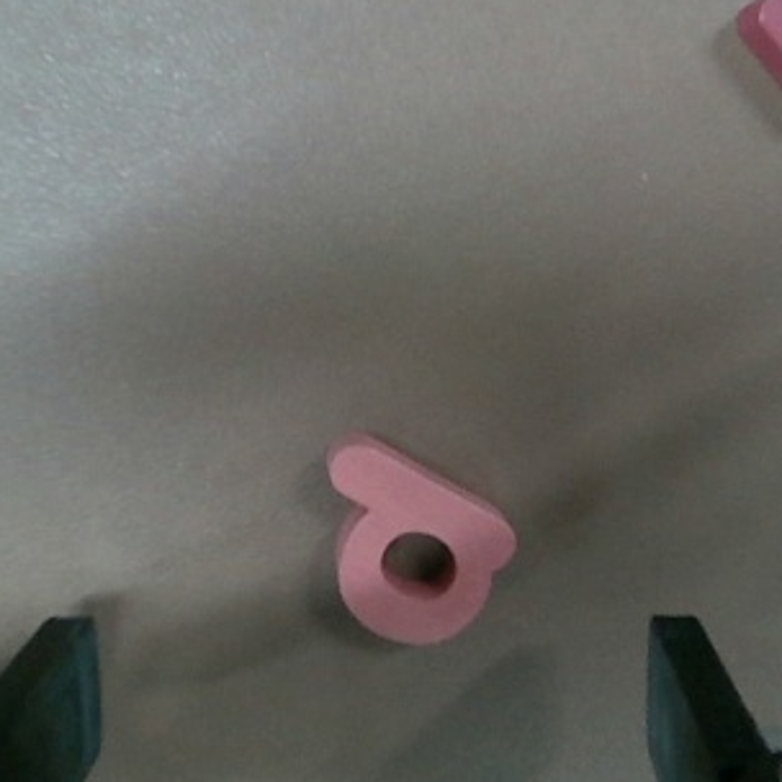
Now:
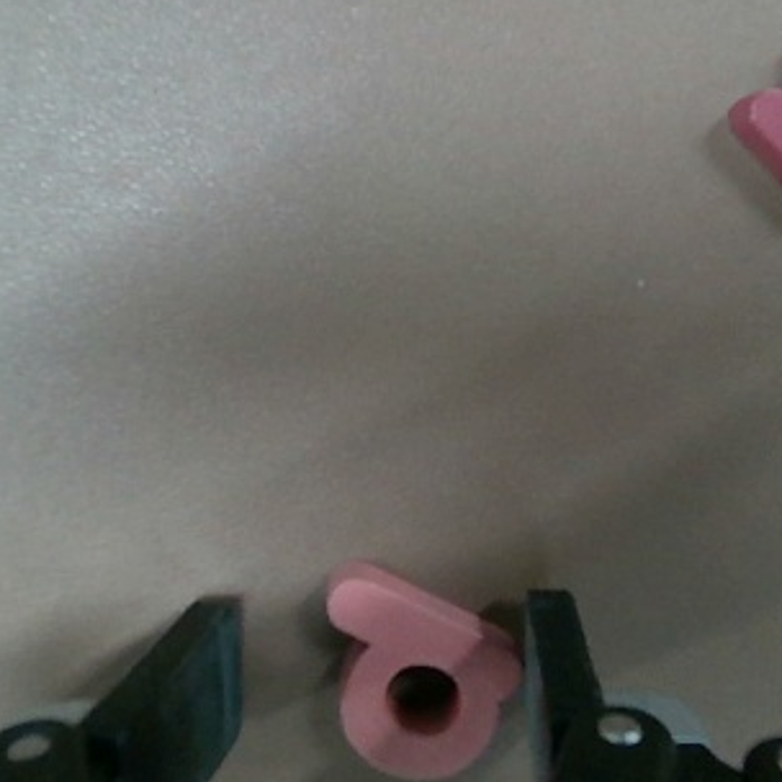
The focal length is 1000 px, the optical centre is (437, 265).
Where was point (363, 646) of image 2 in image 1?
[363, 511]
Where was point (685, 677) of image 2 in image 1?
[669, 561]
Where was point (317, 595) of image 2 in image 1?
[316, 466]
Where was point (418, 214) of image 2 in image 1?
[434, 96]
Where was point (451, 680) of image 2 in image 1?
[448, 549]
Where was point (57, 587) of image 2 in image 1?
[66, 442]
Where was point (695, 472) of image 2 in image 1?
[688, 363]
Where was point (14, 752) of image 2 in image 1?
on the gripper
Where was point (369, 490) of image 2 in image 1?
[374, 362]
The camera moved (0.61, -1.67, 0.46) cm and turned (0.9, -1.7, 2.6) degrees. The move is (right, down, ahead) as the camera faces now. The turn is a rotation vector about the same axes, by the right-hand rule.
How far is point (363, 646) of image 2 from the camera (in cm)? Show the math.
Match in image 1: (363, 511)
Lens distortion: small
With the camera's turn undone = (363, 511) rotated by (-0.9, 1.7, -2.6) degrees = (404, 530)
Shift in y = 530 − 646 = -116 px
Pixels from centre = 530 − 265 = 265 px
Depth = (focal length × move down − pixels from centre × move ahead) ÷ shift = (1000 × (-1.67) − 265 × 0.46) ÷ (-116) = (-1670 − 121.9) ÷ (-116) = -1791.9 ÷ (-116) = 15.4 cm
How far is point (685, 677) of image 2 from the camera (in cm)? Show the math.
Match in image 1: (669, 561)
Lens distortion: small
With the camera's turn undone = (669, 561) rotated by (-0.9, 1.7, -2.6) degrees = (715, 569)
Shift in y = 569 − 677 = -108 px
Pixels from centre = 569 − 265 = 304 px
Depth = (focal length × move down − pixels from centre × move ahead) ÷ shift = (1000 × (-1.67) − 304 × 0.46) ÷ (-108) = (-1670 − 139.84) ÷ (-108) = -1809.84 ÷ (-108) = 16.8 cm
